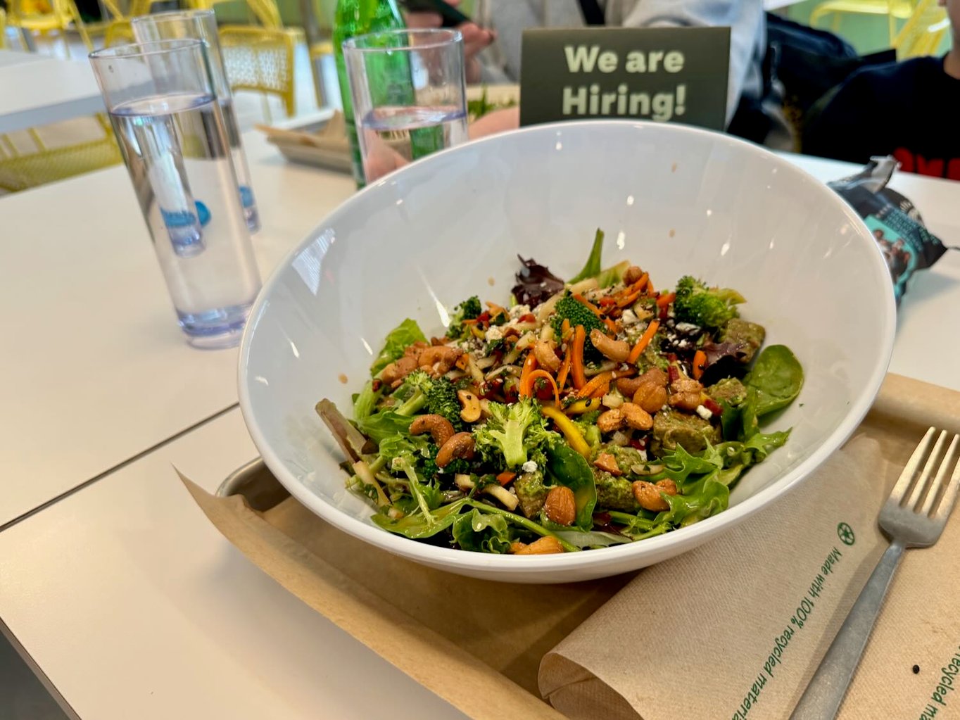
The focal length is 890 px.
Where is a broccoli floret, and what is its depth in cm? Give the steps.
Pixel: (513, 432)
Opposite edges: (476, 446), (545, 421)
Size in the image = √((545 - 476)² + (446 - 421)²) = 73 px
Actual size ≈ 2.6 cm
Depth = focal length × actual size / size in the image = 890 × 2.6 / 73 = 31.7 cm
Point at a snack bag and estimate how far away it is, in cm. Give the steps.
Pixel: (890, 221)
Opposite edges: (861, 171), (919, 269)
Size in the image = √((919 - 861)² + (269 - 171)²) = 114 px
Actual size ≈ 5.4 cm
Depth = focal length × actual size / size in the image = 890 × 5.4 / 114 = 42.2 cm
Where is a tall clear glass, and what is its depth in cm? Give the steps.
Pixel: (182, 181)
Opposite edges: (145, 43), (229, 345)
Size in the image = √((229 - 145)² + (345 - 43)²) = 313 px
Actual size ≈ 15.5 cm
Depth = focal length × actual size / size in the image = 890 × 15.5 / 313 = 44.1 cm
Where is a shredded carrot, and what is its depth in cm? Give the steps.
Pixel: (578, 357)
Opposite edges: (577, 389), (579, 326)
Size in the image = √((579 - 577)² + (389 - 326)²) = 63 px
Actual size ≈ 2.4 cm
Depth = focal length × actual size / size in the image = 890 × 2.4 / 63 = 33.9 cm
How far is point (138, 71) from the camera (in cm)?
41.6
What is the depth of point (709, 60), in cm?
47.9
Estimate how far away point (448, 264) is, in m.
0.42
